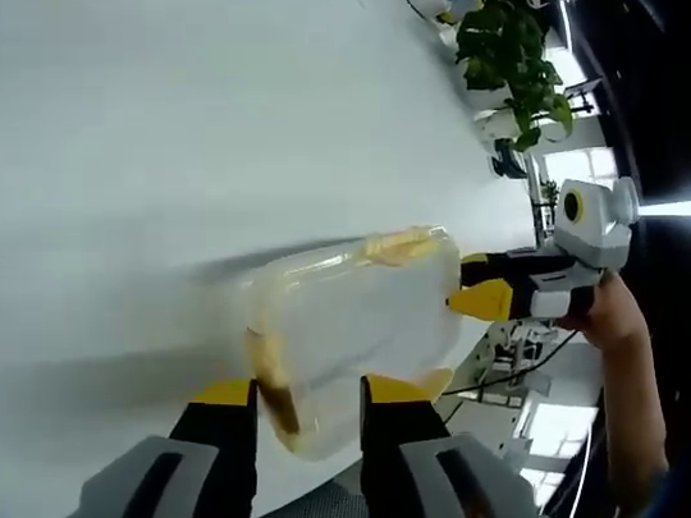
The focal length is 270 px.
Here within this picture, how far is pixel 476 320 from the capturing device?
1.418ft

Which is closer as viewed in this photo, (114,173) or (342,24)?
(114,173)

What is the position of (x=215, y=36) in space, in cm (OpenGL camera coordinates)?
(-9.3, 16.8, -13.4)

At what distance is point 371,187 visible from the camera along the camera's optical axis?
0.24 meters

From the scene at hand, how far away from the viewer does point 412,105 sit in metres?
0.31

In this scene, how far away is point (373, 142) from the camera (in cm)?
24.7

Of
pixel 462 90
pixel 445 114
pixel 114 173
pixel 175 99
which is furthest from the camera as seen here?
pixel 462 90

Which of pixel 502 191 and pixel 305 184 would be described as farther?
pixel 502 191

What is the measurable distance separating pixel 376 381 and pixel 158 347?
4.56 inches

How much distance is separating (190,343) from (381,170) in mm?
220

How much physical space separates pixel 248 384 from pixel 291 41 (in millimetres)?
261

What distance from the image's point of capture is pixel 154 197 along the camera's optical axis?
0.12 metres

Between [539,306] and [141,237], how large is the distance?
249mm

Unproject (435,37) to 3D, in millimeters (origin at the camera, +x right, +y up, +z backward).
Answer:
(225, 510, -447)

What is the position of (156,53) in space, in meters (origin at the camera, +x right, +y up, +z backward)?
(-0.122, 0.137, -0.106)

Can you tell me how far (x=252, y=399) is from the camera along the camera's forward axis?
0.09 meters

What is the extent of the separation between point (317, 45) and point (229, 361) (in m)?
0.28

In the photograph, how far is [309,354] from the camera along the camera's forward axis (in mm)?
150

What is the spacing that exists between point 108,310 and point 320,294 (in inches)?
4.79

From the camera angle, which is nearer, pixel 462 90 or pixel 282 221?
pixel 282 221

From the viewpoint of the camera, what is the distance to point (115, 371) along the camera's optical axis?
0.10m

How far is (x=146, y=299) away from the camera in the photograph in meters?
0.12

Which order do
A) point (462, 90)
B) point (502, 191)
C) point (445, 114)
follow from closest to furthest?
point (445, 114) → point (462, 90) → point (502, 191)
